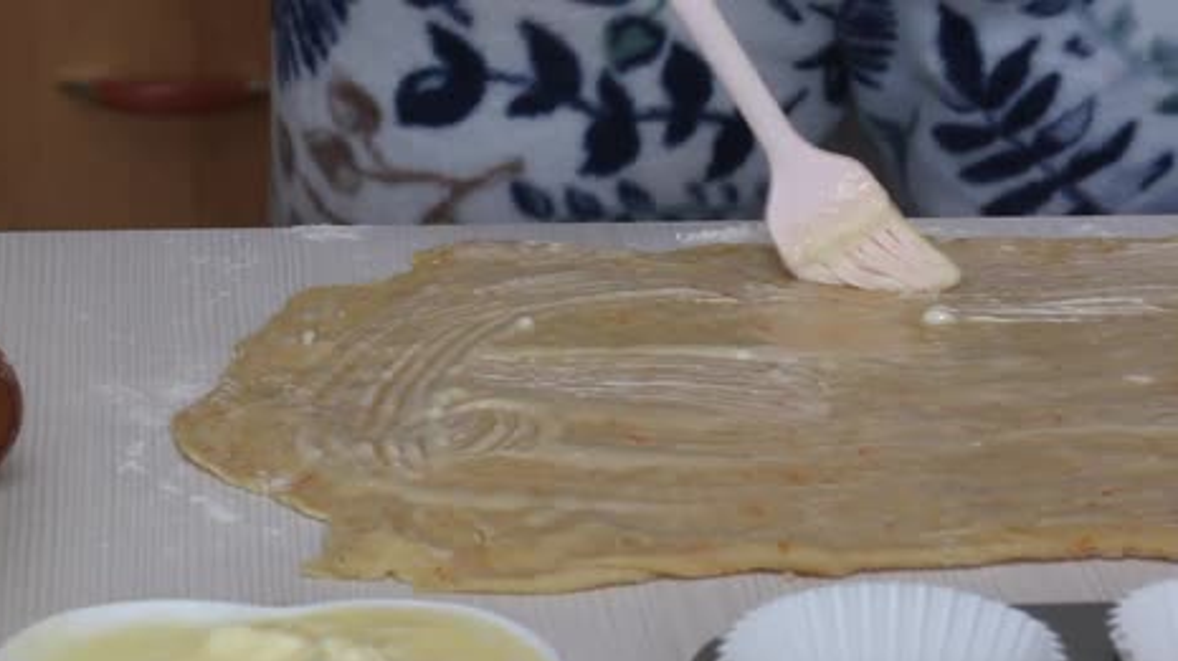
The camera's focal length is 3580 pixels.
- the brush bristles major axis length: 4 cm.
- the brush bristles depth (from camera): 96 cm.
